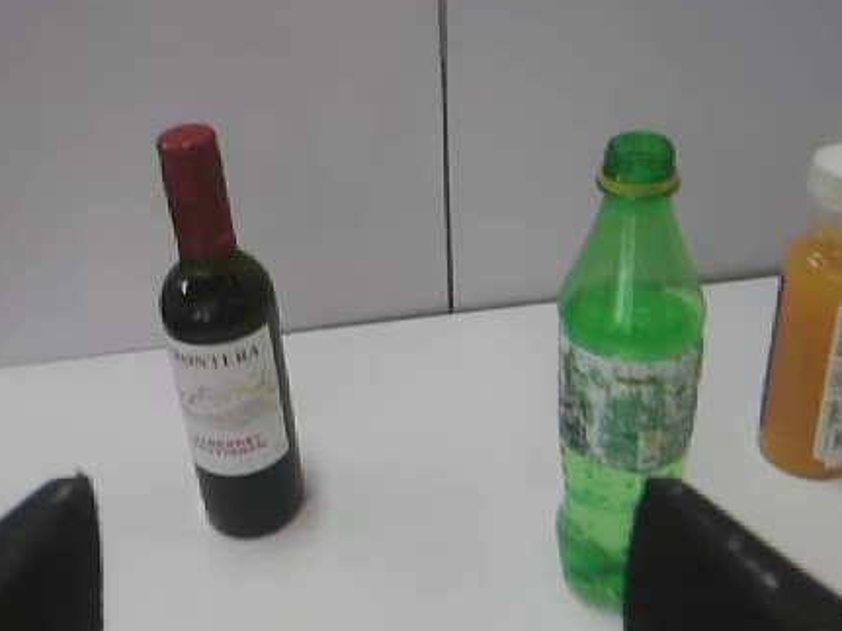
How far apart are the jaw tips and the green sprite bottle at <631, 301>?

30.4 cm

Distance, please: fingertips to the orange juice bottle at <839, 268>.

45.0 cm

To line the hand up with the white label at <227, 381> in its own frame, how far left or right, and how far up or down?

left by 6.5 cm, then down by 14.4 cm

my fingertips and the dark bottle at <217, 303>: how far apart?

37.2 cm

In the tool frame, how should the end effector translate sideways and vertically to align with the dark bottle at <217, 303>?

left by 6.8 cm, then down by 10.1 cm

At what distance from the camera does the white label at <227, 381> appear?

49.8 cm

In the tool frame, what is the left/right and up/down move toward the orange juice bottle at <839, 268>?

right by 24.7 cm, then down by 8.7 cm

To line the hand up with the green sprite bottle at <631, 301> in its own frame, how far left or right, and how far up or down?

right by 11.6 cm, then down by 7.0 cm

